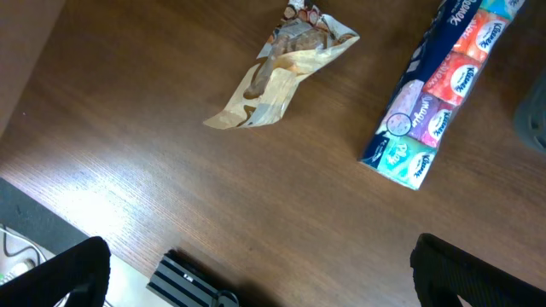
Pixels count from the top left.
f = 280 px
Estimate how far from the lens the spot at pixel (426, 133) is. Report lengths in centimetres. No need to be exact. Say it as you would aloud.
thirty-two centimetres

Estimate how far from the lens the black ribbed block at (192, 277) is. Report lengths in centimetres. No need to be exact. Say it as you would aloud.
forty centimetres

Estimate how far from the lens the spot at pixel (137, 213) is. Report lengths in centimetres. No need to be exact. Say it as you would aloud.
forty-three centimetres

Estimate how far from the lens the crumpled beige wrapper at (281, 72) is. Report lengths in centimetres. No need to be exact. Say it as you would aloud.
thirty centimetres

